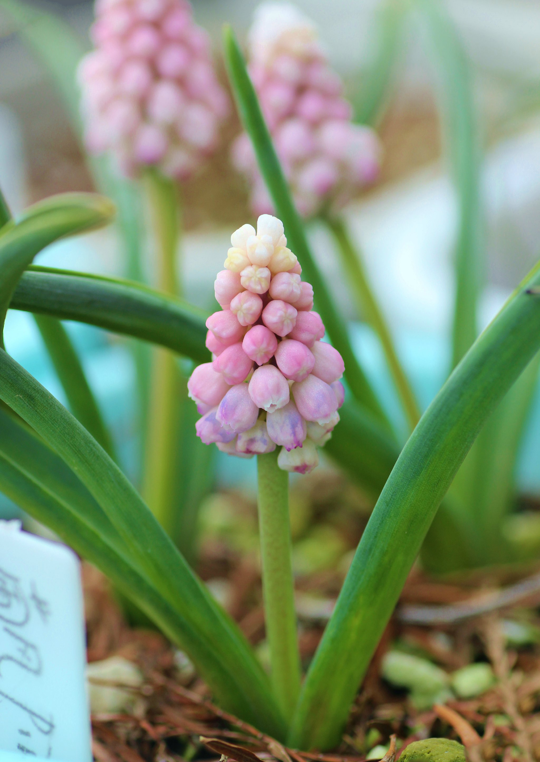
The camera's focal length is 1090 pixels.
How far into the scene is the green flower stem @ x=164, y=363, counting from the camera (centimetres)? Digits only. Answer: 19.2
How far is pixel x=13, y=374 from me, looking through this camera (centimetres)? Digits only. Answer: 11.6
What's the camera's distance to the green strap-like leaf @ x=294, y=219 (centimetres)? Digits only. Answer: 15.6
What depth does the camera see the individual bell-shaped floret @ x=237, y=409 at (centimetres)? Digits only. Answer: 11.5
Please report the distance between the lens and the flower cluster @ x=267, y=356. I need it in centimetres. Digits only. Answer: 11.5
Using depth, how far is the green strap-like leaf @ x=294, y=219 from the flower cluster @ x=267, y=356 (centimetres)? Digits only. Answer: 4.6
